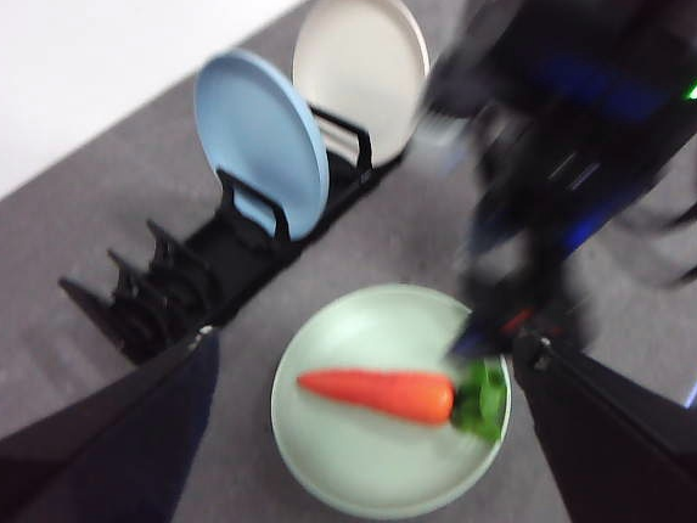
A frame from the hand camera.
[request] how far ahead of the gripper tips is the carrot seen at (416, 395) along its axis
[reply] about 0.260 metres
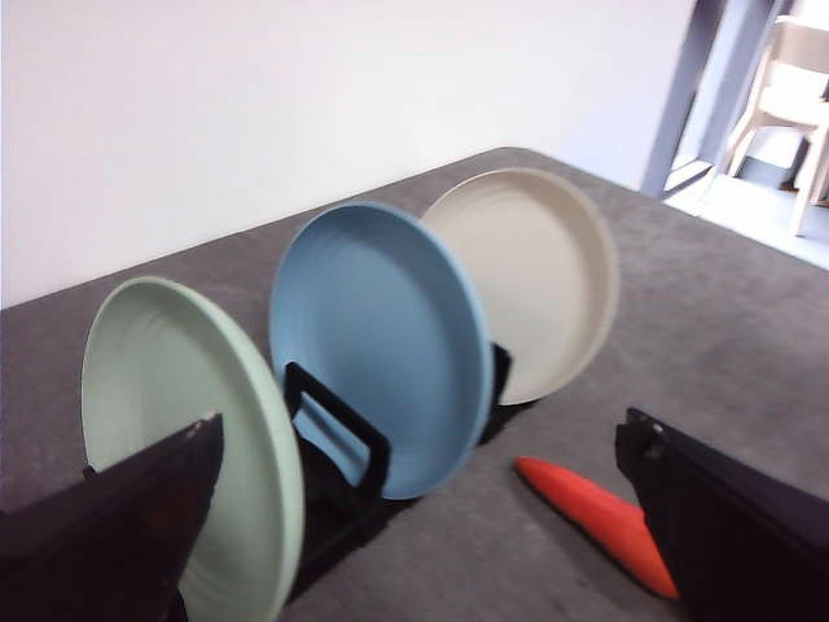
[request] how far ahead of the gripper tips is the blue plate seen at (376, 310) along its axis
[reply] about 0.282 metres
